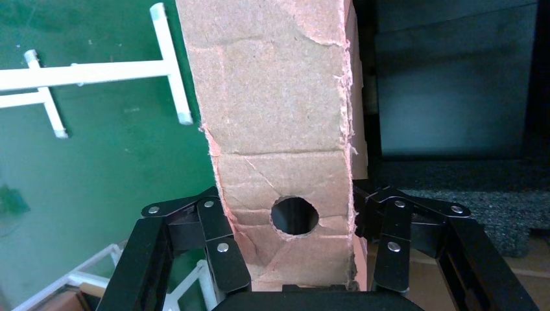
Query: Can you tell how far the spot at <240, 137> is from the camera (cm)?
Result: 10.5 cm
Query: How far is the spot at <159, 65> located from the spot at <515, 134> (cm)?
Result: 127.7 cm
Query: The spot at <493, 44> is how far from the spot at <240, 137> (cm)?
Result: 36.0 cm
